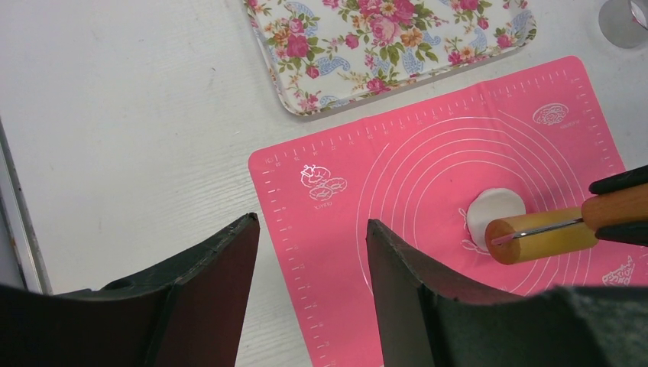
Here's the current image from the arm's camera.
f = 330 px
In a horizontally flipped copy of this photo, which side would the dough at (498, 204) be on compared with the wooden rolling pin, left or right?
right

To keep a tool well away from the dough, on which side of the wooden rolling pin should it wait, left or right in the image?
right

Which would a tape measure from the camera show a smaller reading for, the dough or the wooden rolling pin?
the wooden rolling pin

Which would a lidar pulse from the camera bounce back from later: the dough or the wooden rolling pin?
the dough

